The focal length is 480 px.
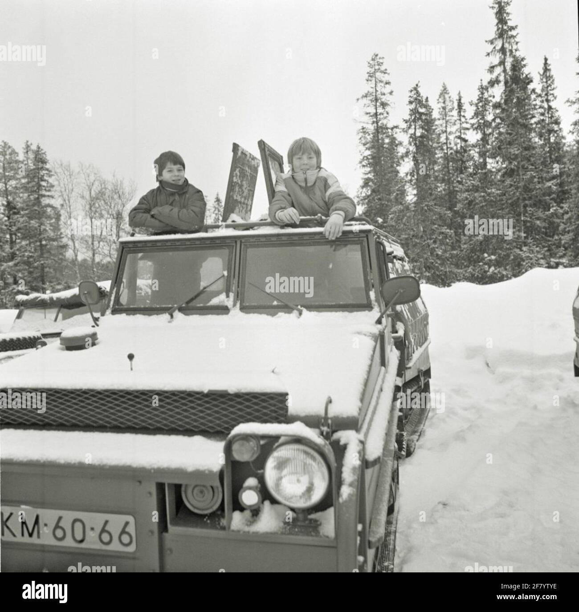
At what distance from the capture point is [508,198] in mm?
26719

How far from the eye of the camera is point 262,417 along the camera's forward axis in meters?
2.06

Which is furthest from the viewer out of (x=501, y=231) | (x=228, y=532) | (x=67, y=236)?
(x=67, y=236)

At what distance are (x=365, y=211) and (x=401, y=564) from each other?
89.2 ft

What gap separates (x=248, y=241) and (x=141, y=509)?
2.24 m

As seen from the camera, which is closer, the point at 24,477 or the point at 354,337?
the point at 24,477

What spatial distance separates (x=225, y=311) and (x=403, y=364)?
197cm

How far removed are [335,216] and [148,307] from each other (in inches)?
63.4

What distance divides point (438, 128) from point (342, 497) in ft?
134

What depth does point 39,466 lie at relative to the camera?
80.2 inches

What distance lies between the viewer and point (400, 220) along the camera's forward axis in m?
27.8

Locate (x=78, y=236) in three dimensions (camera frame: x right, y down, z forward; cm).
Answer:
(-1469, -483, 3334)

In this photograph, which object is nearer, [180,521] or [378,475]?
[180,521]

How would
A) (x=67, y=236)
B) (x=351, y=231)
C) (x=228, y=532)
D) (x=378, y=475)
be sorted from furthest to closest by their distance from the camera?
(x=67, y=236) > (x=351, y=231) > (x=378, y=475) > (x=228, y=532)

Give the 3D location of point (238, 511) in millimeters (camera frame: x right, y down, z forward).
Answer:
(-215, 860, 2006)

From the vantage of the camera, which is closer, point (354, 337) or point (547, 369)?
point (354, 337)

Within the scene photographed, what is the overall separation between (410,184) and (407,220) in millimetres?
2501

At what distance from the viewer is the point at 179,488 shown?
6.82 ft

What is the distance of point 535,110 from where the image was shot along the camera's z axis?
27438 mm

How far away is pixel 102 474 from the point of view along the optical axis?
199cm

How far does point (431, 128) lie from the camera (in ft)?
94.4

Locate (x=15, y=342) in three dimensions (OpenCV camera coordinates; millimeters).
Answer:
(-2302, 311, 4035)

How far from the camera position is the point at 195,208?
4129 millimetres
